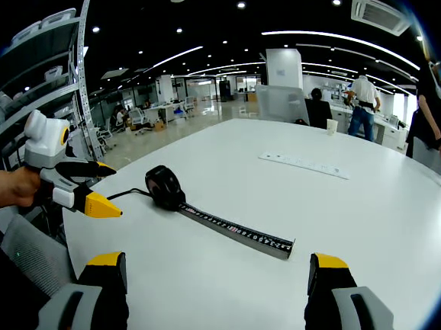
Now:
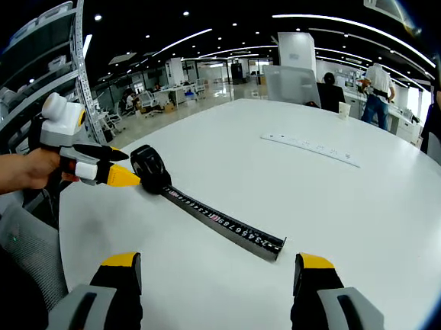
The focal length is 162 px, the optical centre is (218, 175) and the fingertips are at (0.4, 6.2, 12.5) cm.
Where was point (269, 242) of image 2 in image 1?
[281, 244]
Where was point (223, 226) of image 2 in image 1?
[242, 235]
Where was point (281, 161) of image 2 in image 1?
[279, 178]
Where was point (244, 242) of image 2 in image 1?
[261, 247]
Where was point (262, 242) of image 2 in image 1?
[276, 245]
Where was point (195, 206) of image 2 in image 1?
[213, 221]
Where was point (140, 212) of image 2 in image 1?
[156, 227]
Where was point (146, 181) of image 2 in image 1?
[161, 199]
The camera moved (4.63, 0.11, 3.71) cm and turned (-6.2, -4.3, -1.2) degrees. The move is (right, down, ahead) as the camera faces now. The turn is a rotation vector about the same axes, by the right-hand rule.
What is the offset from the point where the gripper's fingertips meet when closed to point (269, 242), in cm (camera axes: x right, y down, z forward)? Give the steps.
Match in image 1: (281, 244)
Lens distortion: too large to triangulate
Estimated depth ≈ 17.5 cm
Right of the camera ≈ 6.1 cm
Down from the camera ≈ 8.0 cm
From the fingertips = (right, down, depth) - fingertips = (6.1, 8.0, 17.5) - (0.4, 6.2, 12.5) = (5.7, 1.8, 5.0) cm
Between the fingers? no
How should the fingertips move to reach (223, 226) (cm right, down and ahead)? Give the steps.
Match in image 1: (242, 235)
Lens distortion: small
Without the rotation = (242, 235) rotated by (6.2, 4.3, 1.2) degrees = (253, 217)
Parallax in x = 253 - 223 = 30 px
Pixels from centre = 253 - 218 = 35 px
Depth = (focal length · move right - pixels from centre · move ahead) / parallax = (162 · 4.63 - 35 · 3.71) / 30 = (750.06 - 129.85) / 30 = 620.21 / 30 = 20.7 cm
Right of the camera ≈ 0.7 cm
Down from the camera ≈ 6.8 cm
From the fingertips = (right, down, depth) - fingertips = (0.7, 6.8, 20.7) - (0.4, 6.2, 12.5) = (0.3, 0.6, 8.2) cm
Between the fingers? no
